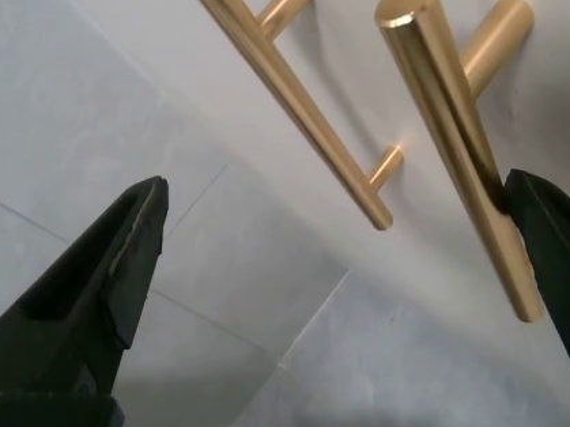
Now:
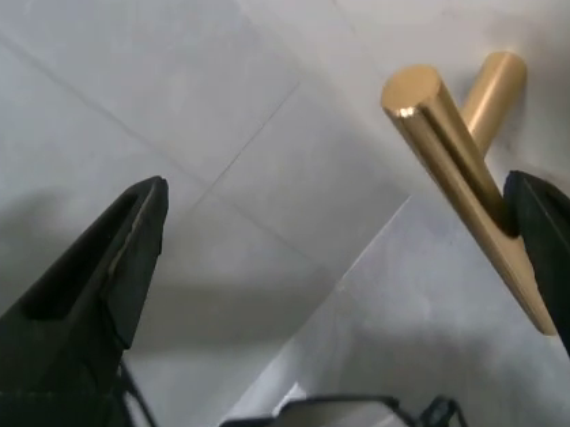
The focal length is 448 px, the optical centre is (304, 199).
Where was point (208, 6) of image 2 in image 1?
[125, 94]
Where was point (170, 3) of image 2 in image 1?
[81, 92]
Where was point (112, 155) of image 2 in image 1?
[14, 251]
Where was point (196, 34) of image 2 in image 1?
[111, 122]
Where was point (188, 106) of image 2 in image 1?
[103, 195]
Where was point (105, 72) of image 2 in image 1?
[5, 165]
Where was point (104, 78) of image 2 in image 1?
[4, 170]
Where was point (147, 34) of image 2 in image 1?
[55, 124]
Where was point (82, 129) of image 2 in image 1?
out of view
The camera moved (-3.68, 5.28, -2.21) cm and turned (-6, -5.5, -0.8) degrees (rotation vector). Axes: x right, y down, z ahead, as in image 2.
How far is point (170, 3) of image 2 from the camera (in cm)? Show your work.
Match in image 1: (81, 92)
Lens distortion: small
Without the rotation = (81, 92) rotated by (6, 5.5, 0.8) degrees = (128, 44)
Disparity in x = 128 − 170 = -42 px
Pixels from centre = 128 − 304 = -176 px
Depth = (focal length × move right − pixels from centre × move ahead) / disparity = (448 × (-3.68) − (-176) × (-2.21)) / (-42) = (-1648.64 − 388.96) / (-42) = -2037.6 / (-42) = 48.5 cm
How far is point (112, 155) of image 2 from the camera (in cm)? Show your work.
Match in image 1: (14, 251)
Lens distortion: small
Without the rotation = (14, 251) rotated by (6, 5.5, 0.8) degrees = (73, 199)
Disparity in y = 199 − 155 = 44 px
Pixels from centre = 199 − 199 = 0 px
Depth = (focal length × move down − pixels from centre × move ahead) / disparity = (448 × 5.28 − 0 × (-2.21)) / 44 = (2365.44 − 0) / 44 = 2365.44 / 44 = 53.8 cm
